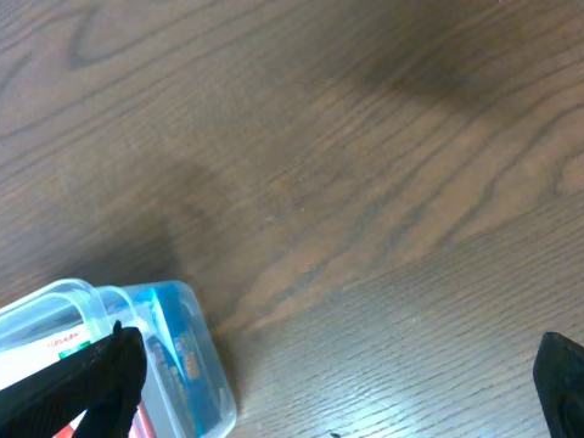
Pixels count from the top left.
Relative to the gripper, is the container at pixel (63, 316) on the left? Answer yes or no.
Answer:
yes
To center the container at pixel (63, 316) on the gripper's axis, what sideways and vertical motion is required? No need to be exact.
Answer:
You'd move 6 in left and 3 in down.
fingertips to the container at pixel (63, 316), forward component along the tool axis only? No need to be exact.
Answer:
4 in more.
